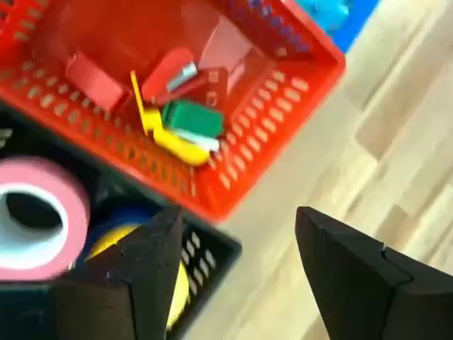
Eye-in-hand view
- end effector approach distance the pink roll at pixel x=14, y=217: 7.1 cm.
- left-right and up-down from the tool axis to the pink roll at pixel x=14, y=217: Left: 13.4 cm; down: 3.5 cm.
